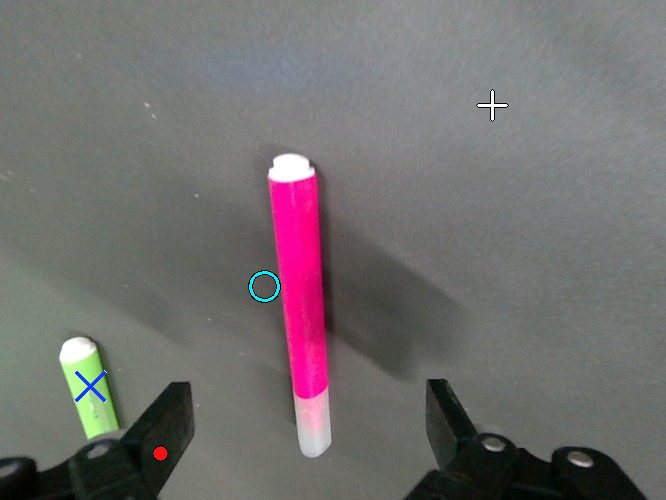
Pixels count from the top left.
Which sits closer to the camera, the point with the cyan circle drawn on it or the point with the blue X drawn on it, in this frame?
point with the cyan circle drawn on it
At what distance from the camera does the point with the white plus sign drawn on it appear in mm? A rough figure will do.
115
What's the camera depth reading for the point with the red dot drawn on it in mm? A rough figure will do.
124
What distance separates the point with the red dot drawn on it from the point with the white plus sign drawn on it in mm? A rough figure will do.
144
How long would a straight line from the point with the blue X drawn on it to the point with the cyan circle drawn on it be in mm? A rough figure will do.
120
